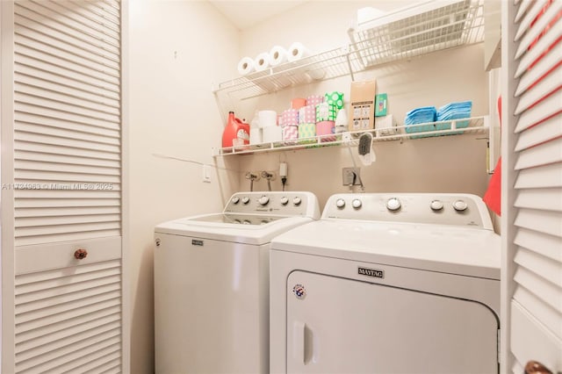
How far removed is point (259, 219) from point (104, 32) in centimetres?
118

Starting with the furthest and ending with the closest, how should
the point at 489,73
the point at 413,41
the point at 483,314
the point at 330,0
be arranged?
the point at 330,0 > the point at 413,41 > the point at 489,73 > the point at 483,314

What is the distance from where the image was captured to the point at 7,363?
0.76 meters

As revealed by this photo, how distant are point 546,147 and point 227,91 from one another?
210cm

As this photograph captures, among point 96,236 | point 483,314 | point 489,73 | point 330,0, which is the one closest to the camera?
point 483,314

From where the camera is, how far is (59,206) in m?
0.90

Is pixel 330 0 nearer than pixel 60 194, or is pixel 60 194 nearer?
pixel 60 194

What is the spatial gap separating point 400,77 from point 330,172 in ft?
2.62

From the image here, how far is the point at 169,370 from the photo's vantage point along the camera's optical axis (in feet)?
4.50

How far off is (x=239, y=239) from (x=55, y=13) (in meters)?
1.07

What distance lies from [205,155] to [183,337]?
1.21m

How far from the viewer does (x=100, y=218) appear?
3.32ft

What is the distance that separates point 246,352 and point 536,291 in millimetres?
1048

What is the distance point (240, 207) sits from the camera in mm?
1868

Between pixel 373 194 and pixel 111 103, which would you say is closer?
pixel 111 103

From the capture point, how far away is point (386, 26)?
4.58ft

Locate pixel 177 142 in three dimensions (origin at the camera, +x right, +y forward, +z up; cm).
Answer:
(-71, 171, 30)

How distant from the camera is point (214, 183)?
2.02 m

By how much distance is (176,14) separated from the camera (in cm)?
172

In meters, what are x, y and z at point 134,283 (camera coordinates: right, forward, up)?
(-0.85, 1.45, -0.56)

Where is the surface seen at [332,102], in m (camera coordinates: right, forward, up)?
(0.36, 1.72, 0.59)

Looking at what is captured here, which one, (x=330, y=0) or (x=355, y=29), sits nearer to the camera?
(x=355, y=29)

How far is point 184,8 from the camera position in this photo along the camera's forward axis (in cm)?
178
